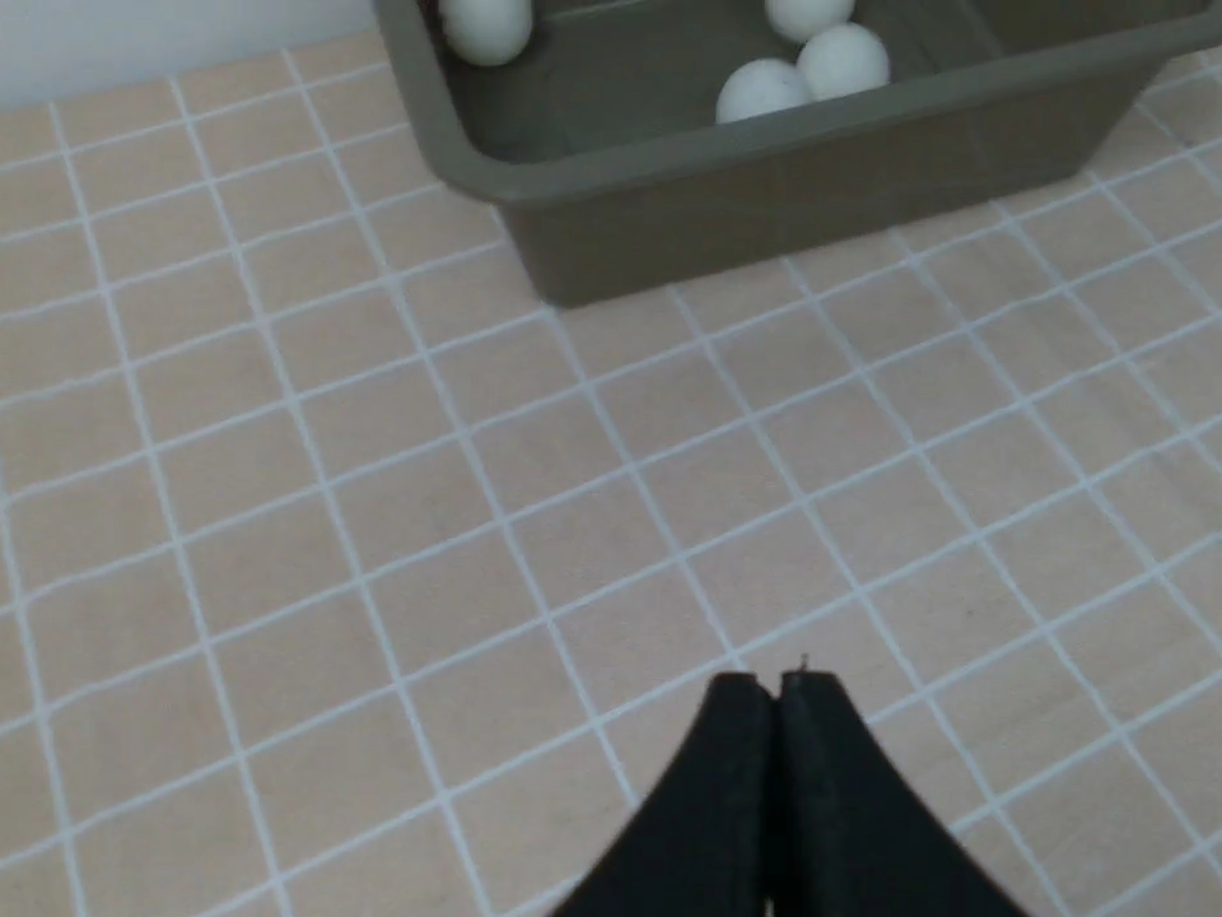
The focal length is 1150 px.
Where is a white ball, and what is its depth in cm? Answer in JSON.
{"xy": [843, 65], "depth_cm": 45.7}
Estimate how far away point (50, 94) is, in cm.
48.2
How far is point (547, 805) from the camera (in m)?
0.331
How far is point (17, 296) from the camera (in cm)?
41.9
